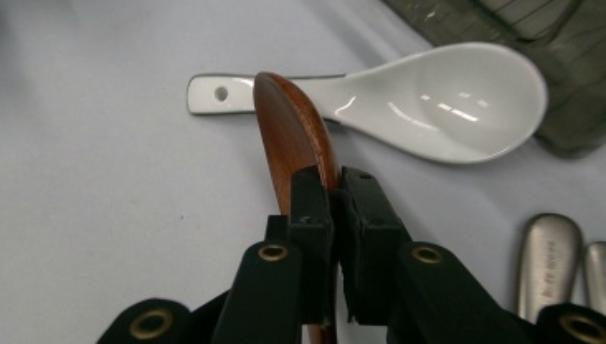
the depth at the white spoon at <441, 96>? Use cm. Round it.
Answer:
13 cm
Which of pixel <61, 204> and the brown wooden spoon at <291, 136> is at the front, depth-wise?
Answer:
The brown wooden spoon at <291, 136>
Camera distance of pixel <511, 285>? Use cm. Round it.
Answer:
12 cm
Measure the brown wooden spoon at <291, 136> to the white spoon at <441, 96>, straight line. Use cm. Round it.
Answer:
6 cm
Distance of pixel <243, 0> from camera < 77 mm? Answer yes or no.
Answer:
No
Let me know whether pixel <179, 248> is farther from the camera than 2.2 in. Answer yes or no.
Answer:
Yes
